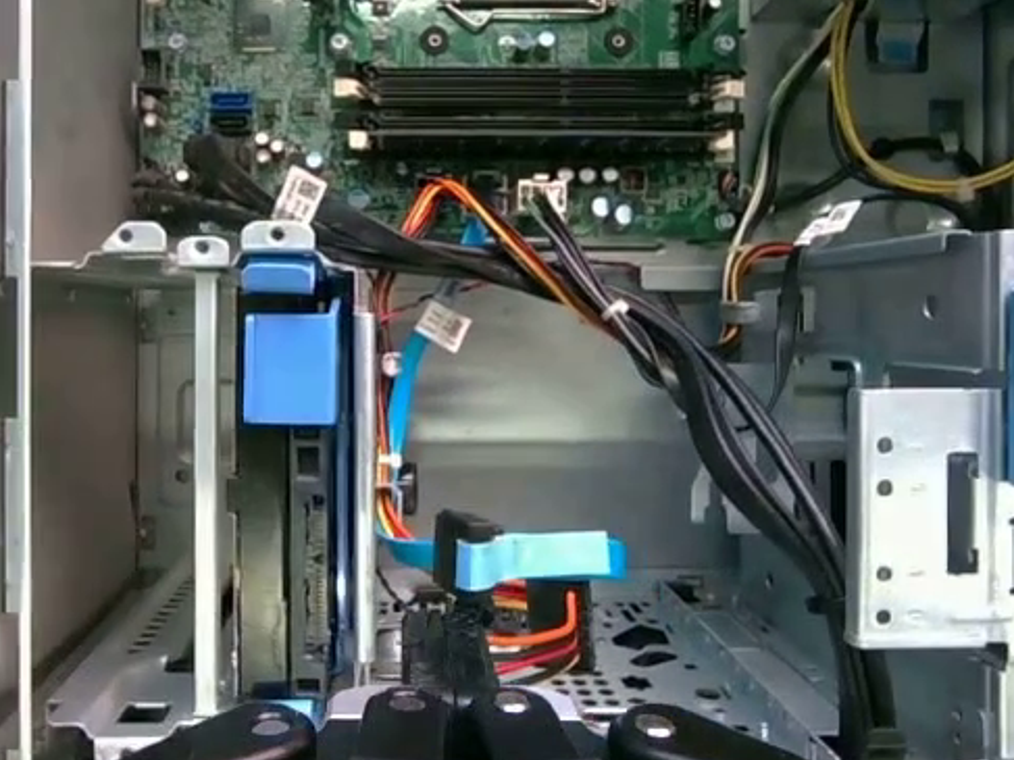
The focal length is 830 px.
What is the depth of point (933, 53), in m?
0.34
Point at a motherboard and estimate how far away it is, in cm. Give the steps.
Pixel: (396, 1)
Edges: (142, 29), (738, 29)
Apparent size = 738 − 142 = 596 px
Real size ≈ 24.2 cm
Distance = focal length × real size / apparent size = 830 × 24.2 / 596 = 33.7 cm
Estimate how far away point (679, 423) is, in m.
0.35
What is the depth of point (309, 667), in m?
0.20
